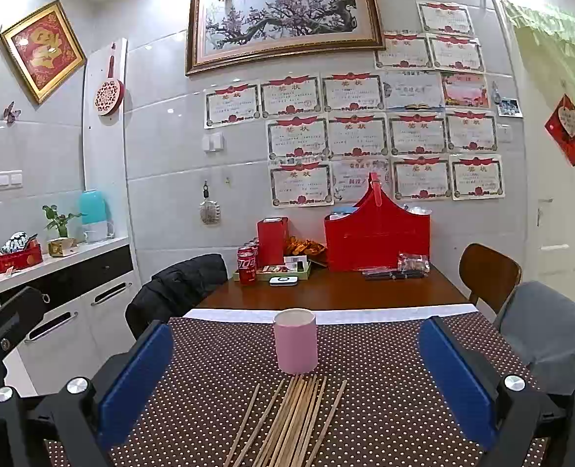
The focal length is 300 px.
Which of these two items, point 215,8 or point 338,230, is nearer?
point 338,230

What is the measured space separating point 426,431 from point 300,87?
133.3 centimetres

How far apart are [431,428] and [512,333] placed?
44.4 centimetres

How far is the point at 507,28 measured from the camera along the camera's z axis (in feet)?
3.180

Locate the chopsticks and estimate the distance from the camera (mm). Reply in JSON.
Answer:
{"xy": [290, 428], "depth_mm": 392}

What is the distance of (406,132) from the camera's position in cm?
120.9

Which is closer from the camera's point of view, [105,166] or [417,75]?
[417,75]

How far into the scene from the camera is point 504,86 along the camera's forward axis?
1059mm

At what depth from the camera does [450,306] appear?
2.367 feet

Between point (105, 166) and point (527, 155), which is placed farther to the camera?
point (105, 166)

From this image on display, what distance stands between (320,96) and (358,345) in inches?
41.91

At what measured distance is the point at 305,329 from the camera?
528 mm

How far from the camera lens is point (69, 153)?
140.4cm

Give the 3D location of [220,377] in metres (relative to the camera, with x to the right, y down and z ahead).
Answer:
(-0.133, 0.283, 0.542)

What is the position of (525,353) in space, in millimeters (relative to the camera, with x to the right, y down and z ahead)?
(553, 282, 504)

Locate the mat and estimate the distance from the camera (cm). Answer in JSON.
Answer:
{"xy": [393, 448], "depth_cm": 32.2}

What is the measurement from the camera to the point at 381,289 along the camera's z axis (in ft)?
3.052

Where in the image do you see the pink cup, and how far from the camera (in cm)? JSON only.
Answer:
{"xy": [296, 341], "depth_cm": 52.7}

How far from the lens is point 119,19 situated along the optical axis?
135.0 centimetres

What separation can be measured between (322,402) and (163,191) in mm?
1339
